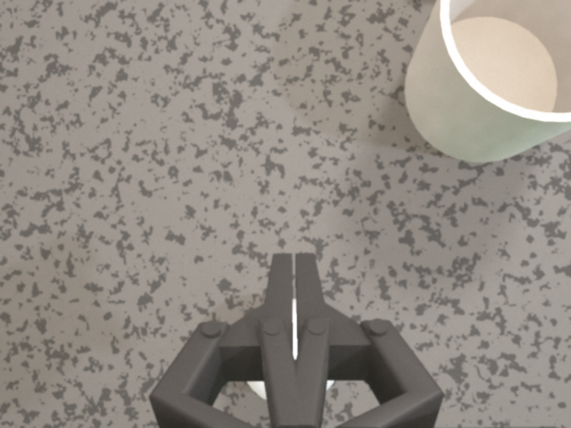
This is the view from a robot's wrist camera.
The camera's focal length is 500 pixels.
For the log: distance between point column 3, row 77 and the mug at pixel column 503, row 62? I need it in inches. Roughly 12.5 inches
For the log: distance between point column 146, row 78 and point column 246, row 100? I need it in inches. Roughly 2.6 inches
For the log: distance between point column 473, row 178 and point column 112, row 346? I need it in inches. Roughly 9.6 inches
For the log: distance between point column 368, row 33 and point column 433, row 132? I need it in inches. Roughly 3.1 inches
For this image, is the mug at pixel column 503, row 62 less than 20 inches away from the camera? Yes
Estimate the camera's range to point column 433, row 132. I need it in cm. Roughly 28.3 centimetres
